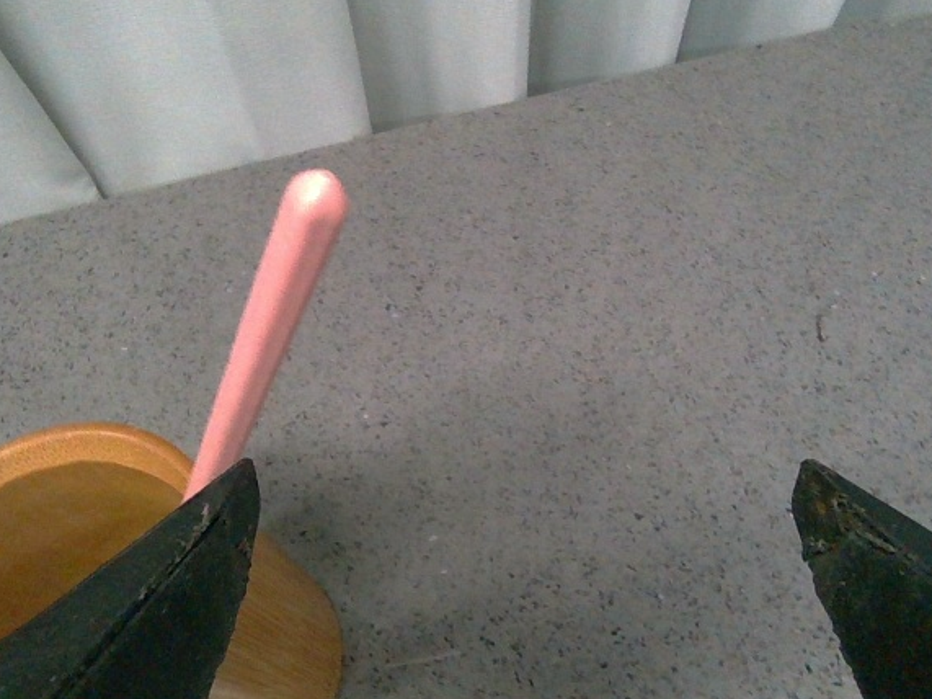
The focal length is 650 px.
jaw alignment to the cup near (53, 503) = 0.112 m left, then 0.050 m down
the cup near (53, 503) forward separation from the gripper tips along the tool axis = 0.044 m
